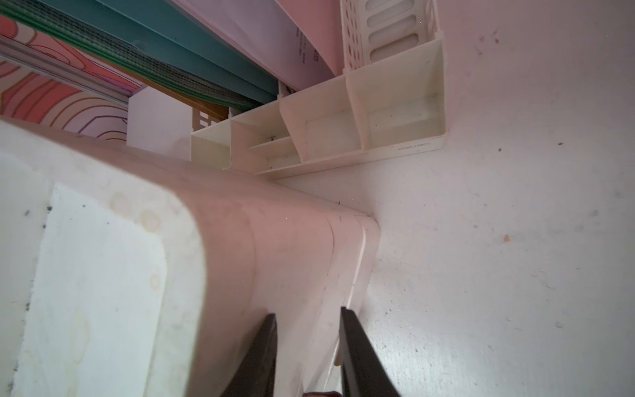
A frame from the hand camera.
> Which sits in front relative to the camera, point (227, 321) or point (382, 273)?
Point (227, 321)
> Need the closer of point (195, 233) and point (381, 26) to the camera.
Point (195, 233)
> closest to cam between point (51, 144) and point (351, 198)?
Point (51, 144)
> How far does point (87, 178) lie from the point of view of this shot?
10.0 cm
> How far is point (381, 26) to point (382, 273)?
30.5 cm
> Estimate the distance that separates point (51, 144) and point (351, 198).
26.9 cm
